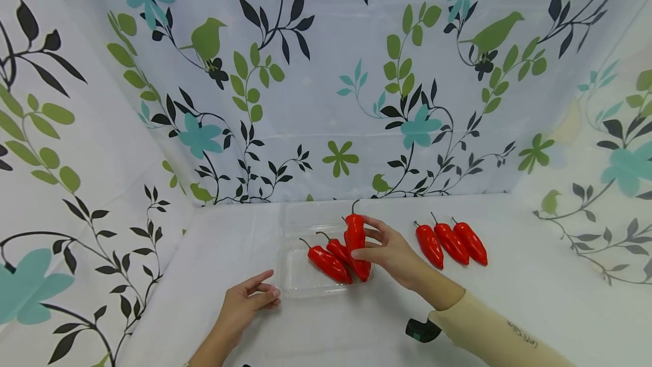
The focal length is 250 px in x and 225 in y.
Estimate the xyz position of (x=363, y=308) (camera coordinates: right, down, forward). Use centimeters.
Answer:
(6.9, 28.6, 50.7)

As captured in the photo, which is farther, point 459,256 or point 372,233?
point 459,256

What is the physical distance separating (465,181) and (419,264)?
19.57 inches

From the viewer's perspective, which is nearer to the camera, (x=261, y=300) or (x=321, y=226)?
(x=261, y=300)

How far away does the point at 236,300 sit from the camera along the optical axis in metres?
0.434

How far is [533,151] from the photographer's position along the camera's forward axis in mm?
700

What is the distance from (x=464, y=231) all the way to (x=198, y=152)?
72.0cm

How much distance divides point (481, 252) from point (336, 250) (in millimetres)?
350

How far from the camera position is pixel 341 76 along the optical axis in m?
0.534

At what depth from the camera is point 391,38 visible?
1.597 ft

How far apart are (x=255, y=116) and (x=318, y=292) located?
1.534 feet

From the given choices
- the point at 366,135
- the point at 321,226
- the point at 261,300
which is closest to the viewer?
the point at 261,300

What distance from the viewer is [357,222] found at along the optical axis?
467 mm

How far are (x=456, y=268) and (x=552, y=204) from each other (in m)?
0.356

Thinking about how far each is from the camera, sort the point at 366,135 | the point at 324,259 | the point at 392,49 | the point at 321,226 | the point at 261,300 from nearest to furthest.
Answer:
the point at 261,300 < the point at 392,49 < the point at 324,259 < the point at 366,135 < the point at 321,226

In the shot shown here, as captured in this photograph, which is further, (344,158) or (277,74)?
(344,158)

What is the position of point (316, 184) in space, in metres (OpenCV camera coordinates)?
(-0.042, 0.006, 0.752)

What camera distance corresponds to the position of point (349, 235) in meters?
0.451

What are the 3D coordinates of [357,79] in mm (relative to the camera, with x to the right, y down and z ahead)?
(58, -251, 535)

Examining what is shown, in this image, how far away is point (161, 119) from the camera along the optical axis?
0.588 m

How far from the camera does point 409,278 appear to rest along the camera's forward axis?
1.243 ft

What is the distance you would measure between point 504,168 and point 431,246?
382mm

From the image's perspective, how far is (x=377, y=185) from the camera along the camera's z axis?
0.749 m
